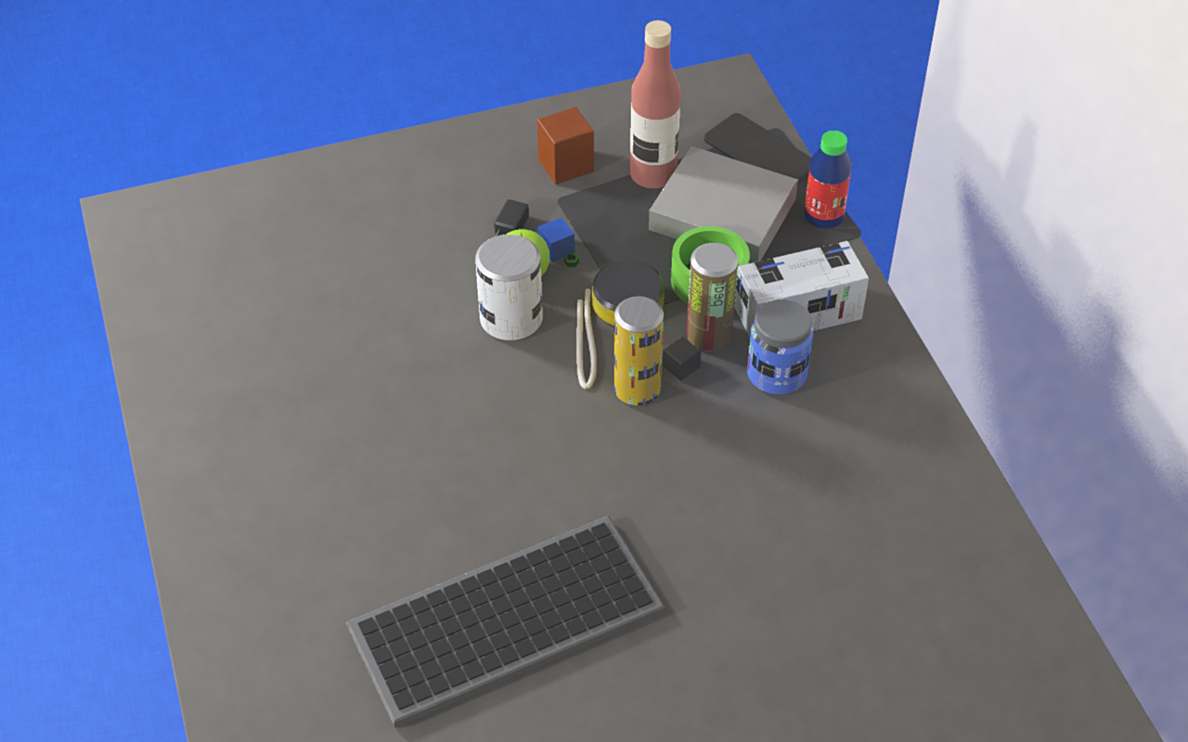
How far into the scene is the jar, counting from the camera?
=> 1.94 m
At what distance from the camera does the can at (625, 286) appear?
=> 2.07 m
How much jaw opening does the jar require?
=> 0.07 m
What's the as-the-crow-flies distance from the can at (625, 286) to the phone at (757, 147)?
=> 0.32 m
